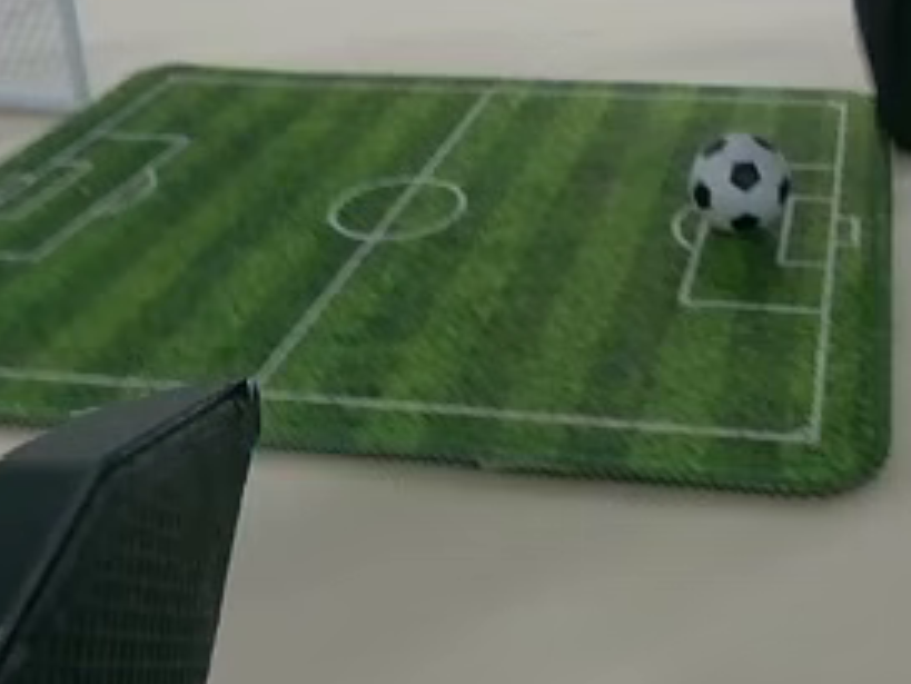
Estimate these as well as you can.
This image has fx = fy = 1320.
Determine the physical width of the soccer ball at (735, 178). ~2.2 cm
